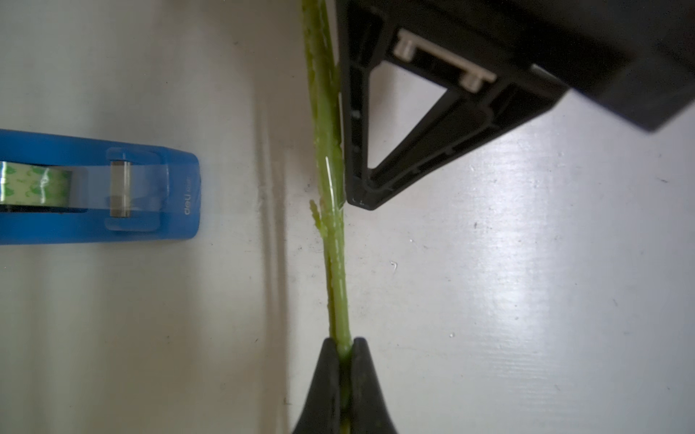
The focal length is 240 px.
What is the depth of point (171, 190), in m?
0.135
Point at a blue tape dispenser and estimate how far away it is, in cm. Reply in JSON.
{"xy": [112, 188], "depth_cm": 11.7}
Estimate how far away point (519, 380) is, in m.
0.146
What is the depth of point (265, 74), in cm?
15.3
